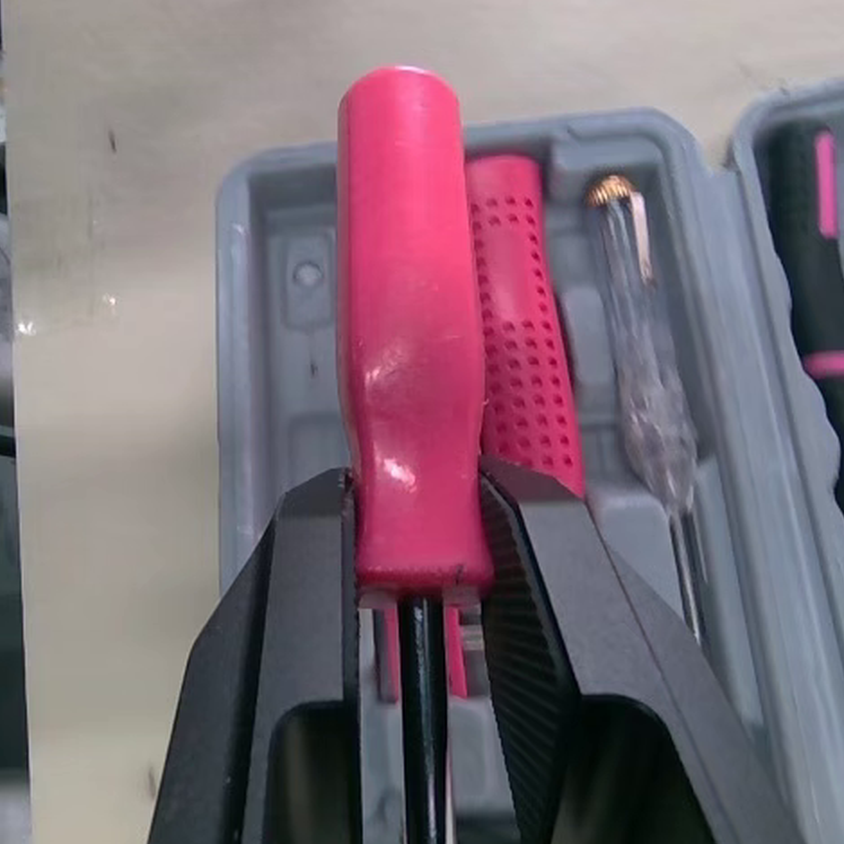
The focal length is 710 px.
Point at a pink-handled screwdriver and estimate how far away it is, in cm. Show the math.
Position in the image: (410, 403)
Edge pixels: (355, 464), (476, 456)
Span in pixels = √((476 − 355)² + (464 − 456)²) = 121 px
Actual span ≈ 1.6 cm
Depth = focal length × actual span ÷ span in pixels = 710 × 1.6 ÷ 121 = 9.4 cm
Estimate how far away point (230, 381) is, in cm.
17.0
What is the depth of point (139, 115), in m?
0.215
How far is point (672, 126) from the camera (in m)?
0.172
